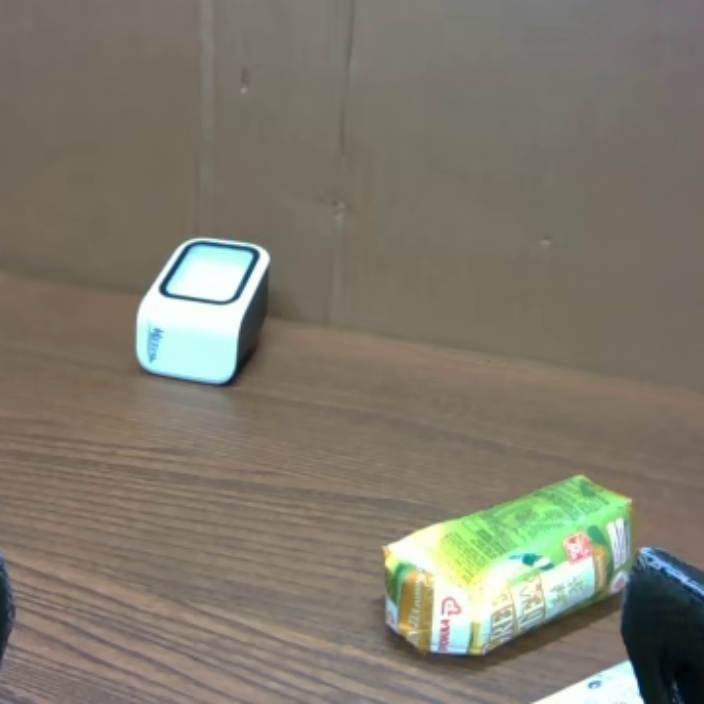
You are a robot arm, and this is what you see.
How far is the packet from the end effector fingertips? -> 0.234 m
